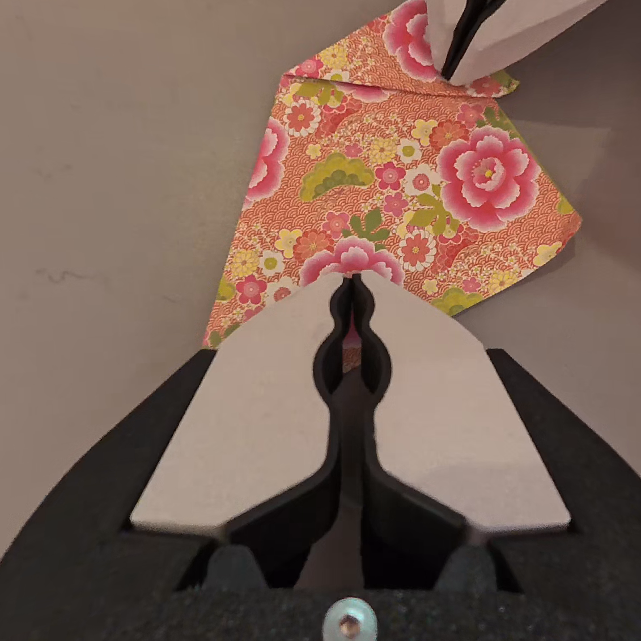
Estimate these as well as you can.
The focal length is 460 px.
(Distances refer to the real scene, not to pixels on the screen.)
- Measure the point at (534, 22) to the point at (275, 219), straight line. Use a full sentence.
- The segment joining the point at (534, 22) and the point at (275, 219) has a length of 93 mm.
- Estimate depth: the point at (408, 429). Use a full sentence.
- The scene depth at the point at (408, 429) is 77 mm.
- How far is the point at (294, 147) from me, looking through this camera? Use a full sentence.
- Relative to the camera, the point at (294, 147) sits at a depth of 151 mm.
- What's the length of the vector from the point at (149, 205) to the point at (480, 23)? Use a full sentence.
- A string stretched from the point at (149, 205) to the point at (480, 23) would measure 116 mm.
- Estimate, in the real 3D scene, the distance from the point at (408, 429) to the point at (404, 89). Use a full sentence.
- The straight-line distance between the point at (408, 429) and the point at (404, 89) is 121 mm.
